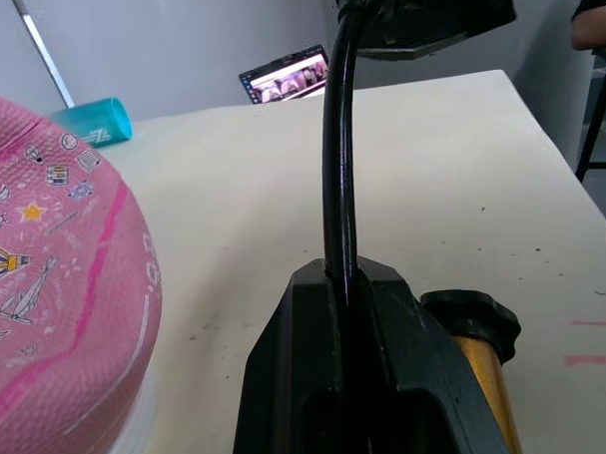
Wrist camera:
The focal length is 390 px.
**Question:** Now determine: the point at (344, 71) or the point at (544, 272), which is farther from the camera?
**Answer:** The point at (544, 272)

**Question:** Depth of the point at (60, 128) from the viewer in cm? Round it.
**Answer:** 17 centimeters

**Question:** what's the real distance the point at (51, 433) to the point at (446, 285)
Report lengths in cm. Round it.
**Answer:** 18 centimeters

**Question:** How far back from the lens is the point at (446, 285) in cm? Round it.
**Answer:** 21 centimeters

**Question:** Tell me how far into the scene the point at (51, 433) sits, measured from the camera. Report lengths in cm. Round it.
**Answer:** 10 centimeters

**Question:** Who's farther from the camera here, the point at (390, 300) or the point at (594, 291)?
**Answer:** The point at (594, 291)

**Question:** I need the actual distance from the point at (60, 128) to the point at (390, 300), not the on-screen one. Report lengths in cm. Round it.
**Answer:** 17 centimeters

**Question:** Tell me how far it is between the point at (344, 71) and the point at (544, 272). Report lengths in cm. Round it.
**Answer:** 16 centimeters

